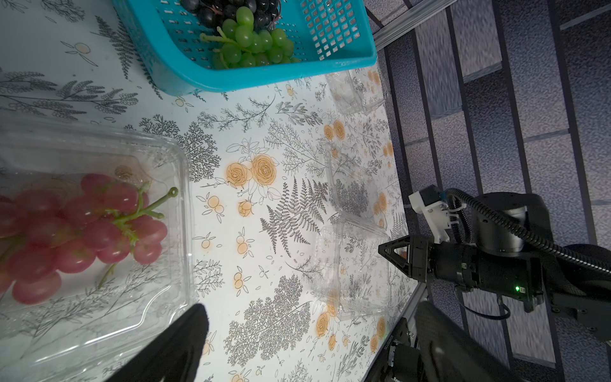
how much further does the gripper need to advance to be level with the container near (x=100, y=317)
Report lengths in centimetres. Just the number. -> 4.2
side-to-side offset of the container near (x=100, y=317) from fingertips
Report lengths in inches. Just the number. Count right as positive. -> -6.2
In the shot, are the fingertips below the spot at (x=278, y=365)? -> no
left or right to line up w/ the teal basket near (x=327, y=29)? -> right
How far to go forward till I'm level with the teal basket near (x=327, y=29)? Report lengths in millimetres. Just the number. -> 389
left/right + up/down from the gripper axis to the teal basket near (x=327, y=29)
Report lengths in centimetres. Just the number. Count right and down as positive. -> 3.4, -15.2
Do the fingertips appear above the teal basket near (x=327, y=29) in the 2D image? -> no
